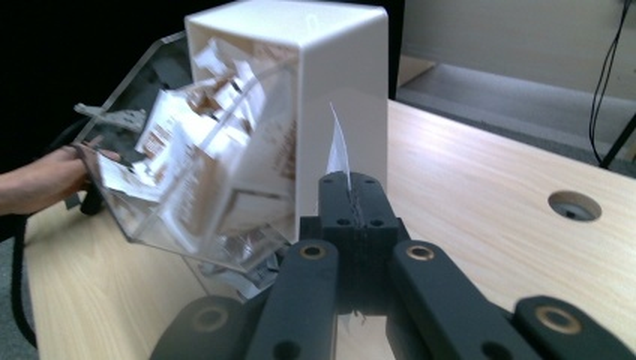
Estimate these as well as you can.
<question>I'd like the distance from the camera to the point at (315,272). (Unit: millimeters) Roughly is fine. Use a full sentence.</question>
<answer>The distance between the camera and the point at (315,272) comes out to 63 millimeters.</answer>
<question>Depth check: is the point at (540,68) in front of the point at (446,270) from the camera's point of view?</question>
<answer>No</answer>
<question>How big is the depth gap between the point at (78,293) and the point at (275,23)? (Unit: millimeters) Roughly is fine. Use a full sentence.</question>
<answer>Subtracting the depth of the point at (275,23) from that of the point at (78,293) gives 186 millimeters.</answer>
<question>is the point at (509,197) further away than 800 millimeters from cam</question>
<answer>No</answer>
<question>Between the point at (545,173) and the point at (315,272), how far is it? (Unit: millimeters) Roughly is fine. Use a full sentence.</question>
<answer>In the real scene, the point at (315,272) and the point at (545,173) are separated by 461 millimeters, point to point.</answer>
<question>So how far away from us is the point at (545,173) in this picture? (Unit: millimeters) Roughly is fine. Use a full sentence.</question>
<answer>Measured from the camera, the point at (545,173) is 418 millimeters away.</answer>
